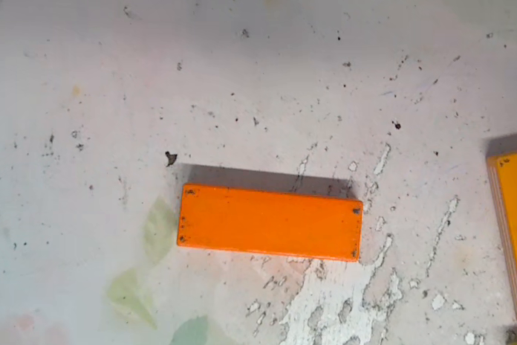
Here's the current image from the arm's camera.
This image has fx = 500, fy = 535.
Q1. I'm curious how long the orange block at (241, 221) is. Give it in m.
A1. 0.089 metres end to end.

